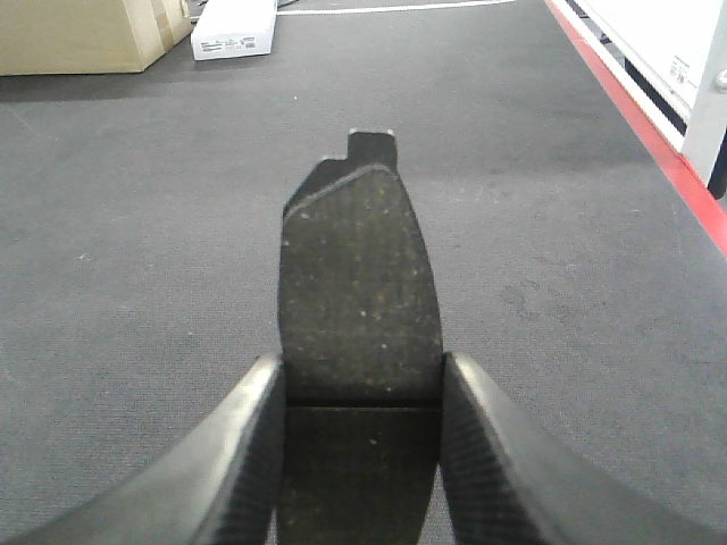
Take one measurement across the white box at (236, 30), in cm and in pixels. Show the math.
Actual size ≈ 14.2 cm
Endpoints: (194, 30), (273, 30)
Apparent size = 273 − 194 = 79 px
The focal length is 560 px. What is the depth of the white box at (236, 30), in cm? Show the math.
Depth = focal length × actual size ÷ apparent size = 560 × 14.2 ÷ 79 = 100.7 cm
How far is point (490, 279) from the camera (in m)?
0.49
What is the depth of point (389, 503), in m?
0.12
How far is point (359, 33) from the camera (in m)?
1.11
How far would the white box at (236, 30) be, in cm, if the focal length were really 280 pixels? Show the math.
Depth = focal length × actual size ÷ apparent size = 280 × 14.2 ÷ 79 = 50.3 cm
